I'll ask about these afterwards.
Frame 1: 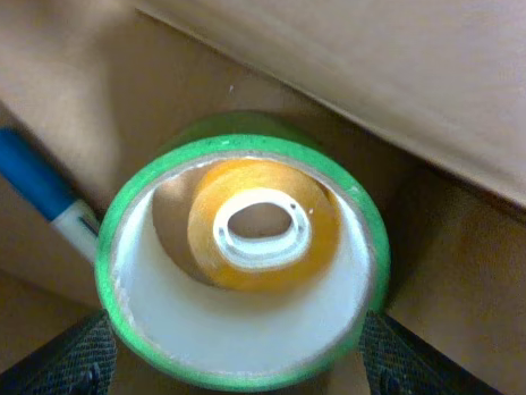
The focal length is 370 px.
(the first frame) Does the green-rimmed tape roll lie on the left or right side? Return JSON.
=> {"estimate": "left"}
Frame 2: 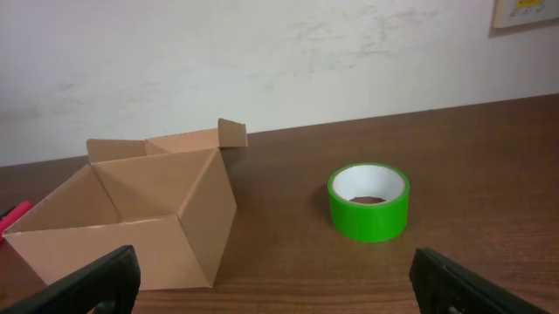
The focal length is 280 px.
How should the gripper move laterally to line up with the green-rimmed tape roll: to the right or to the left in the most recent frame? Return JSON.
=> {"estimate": "right"}
